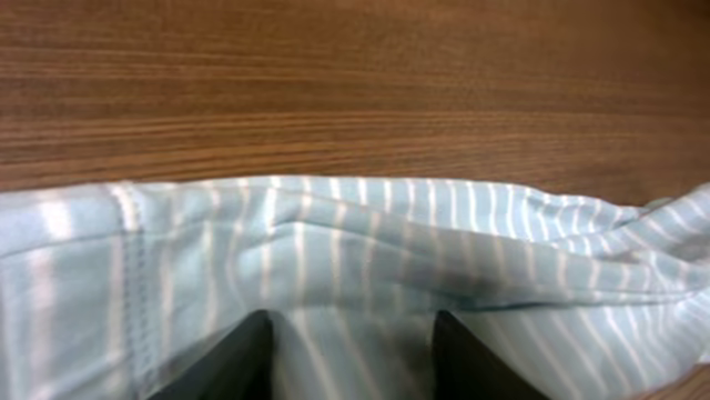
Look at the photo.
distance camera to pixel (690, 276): 16.3 centimeters.
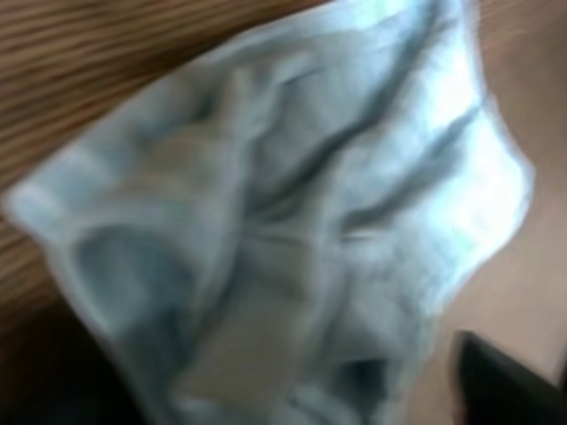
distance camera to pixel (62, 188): 8.5 centimeters.
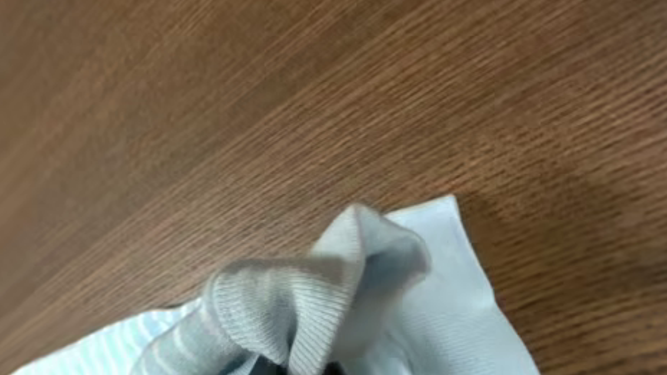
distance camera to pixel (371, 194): 15.1 centimeters.
